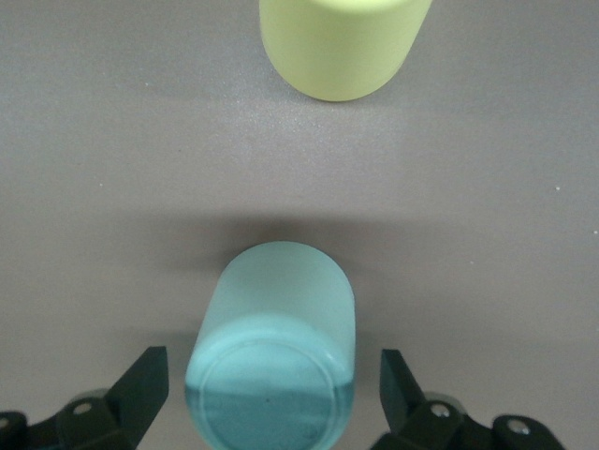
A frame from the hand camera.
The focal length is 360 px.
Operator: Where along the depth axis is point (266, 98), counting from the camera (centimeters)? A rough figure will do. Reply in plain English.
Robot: Point (266, 98) has a depth from the camera of 18cm.
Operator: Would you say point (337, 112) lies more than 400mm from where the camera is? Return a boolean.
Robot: False
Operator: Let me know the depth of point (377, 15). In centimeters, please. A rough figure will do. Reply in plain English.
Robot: The range from the camera to point (377, 15) is 11cm.
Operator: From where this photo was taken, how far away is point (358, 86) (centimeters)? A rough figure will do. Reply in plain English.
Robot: From the viewpoint of this photo, point (358, 86) is 17cm away.
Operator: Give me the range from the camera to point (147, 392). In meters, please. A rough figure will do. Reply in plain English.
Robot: From the lens, point (147, 392) is about 0.13m away.
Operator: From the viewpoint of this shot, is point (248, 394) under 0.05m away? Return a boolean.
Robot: False
